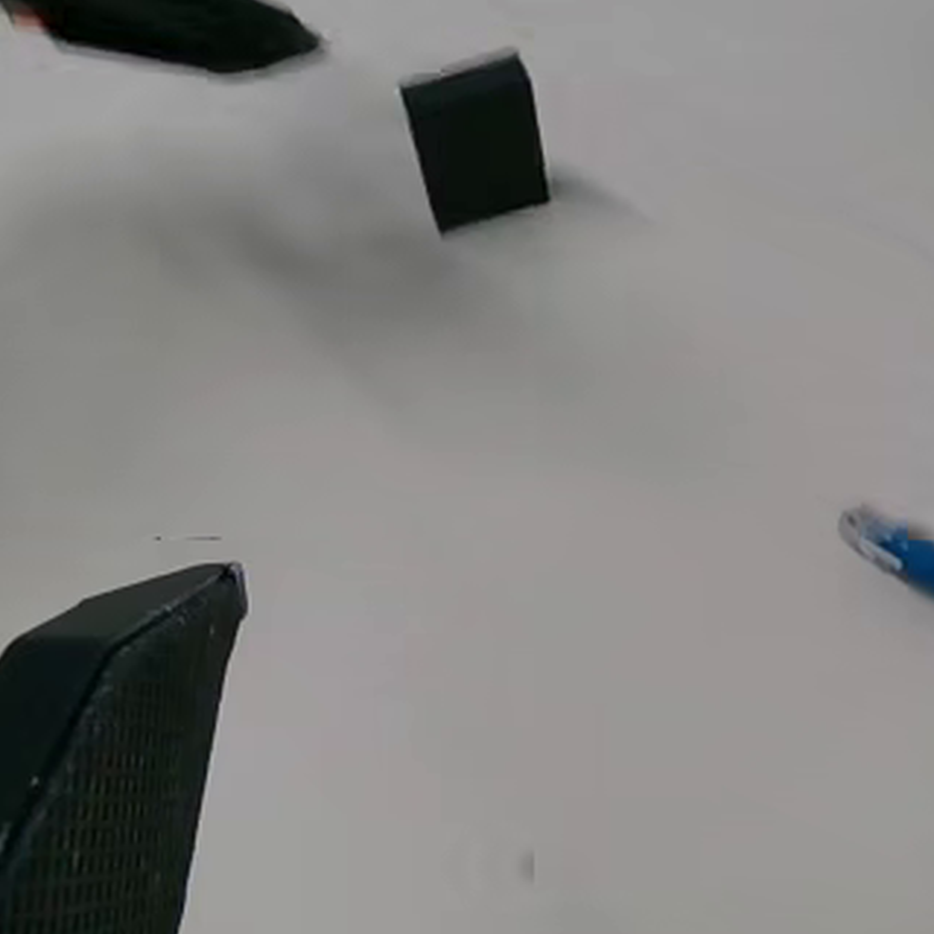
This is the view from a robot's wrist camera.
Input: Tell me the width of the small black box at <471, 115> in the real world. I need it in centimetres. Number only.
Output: 4.4
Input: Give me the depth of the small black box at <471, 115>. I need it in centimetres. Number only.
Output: 39.3
